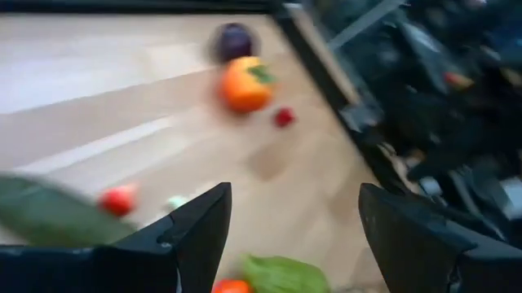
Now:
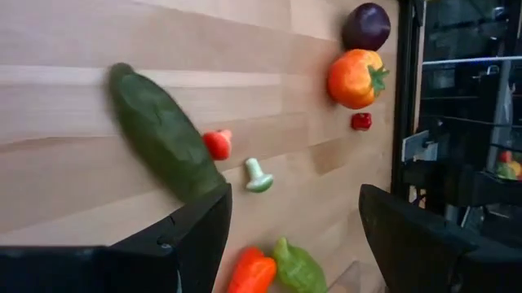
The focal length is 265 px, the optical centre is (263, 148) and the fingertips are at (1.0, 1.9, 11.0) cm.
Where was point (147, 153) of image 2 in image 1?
[23, 233]
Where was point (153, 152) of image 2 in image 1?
[26, 231]
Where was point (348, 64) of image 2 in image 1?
[230, 77]
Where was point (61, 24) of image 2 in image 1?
out of view
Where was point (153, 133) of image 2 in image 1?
[22, 218]
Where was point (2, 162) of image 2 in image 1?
out of view
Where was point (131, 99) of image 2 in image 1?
out of view
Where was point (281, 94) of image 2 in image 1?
[181, 130]
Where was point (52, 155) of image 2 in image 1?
out of view
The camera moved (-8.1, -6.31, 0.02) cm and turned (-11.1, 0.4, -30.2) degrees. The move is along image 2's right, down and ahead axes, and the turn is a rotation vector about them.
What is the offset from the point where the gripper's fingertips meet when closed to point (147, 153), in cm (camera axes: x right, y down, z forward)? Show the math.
Same point in image 1: (23, 233)
Lens distortion: small
Without the rotation = (23, 233) rotated by (11.1, -0.4, 30.2) degrees = (22, 50)
Shift in x = 22 − 147 = -125 px
Pixels from centre = 22 − 263 = -241 px
Depth = (focal length × move right − pixels from centre × move ahead) ÷ shift = (265 × (-8.1) − (-241) × 0.02) ÷ (-125) = (-2146.5 − (-4.82)) ÷ (-125) = -2141.68 ÷ (-125) = 17.1 cm
Right of the camera = (x − centre x) × depth ÷ focal length = (147 − 263) × 17.1 ÷ 265 = -7.5 cm
Down from the camera = (y − centre y) × depth ÷ focal length = (153 − 148) × 17.1 ÷ 265 = 0.3 cm
Offset = (right, down, depth) − fingertips = (-7.5, 0.3, 17.1) − (1.0, 1.9, 11.0) = (-8.5, -1.6, 6.1) cm
Would the fingertips close on that exact spot? no
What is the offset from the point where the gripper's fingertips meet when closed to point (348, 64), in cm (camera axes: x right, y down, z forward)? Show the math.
Same point in image 1: (230, 77)
Lens distortion: small
Without the rotation = (230, 77) rotated by (11.1, -0.4, 30.2) degrees = (283, 12)
Shift in x = 283 − 348 = -65 px
Pixels from centre = 283 − 263 = 20 px
Depth = (focal length × move right − pixels from centre × move ahead) ÷ shift = (265 × (-8.1) − 20 × 0.02) ÷ (-65) = (-2146.5 − 0.4) ÷ (-65) = -2146.9 ÷ (-65) = 33.0 cm
Right of the camera = (x − centre x) × depth ÷ focal length = (348 − 263) × 33.0 ÷ 265 = 10.6 cm
Down from the camera = (y − centre y) × depth ÷ focal length = (64 − 148) × 33.0 ÷ 265 = -10.5 cm
Offset = (right, down, depth) − fingertips = (10.6, -10.5, 33.0) − (1.0, 1.9, 11.0) = (9.6, -12.4, 22.0) cm
Would the fingertips close on that exact spot? no
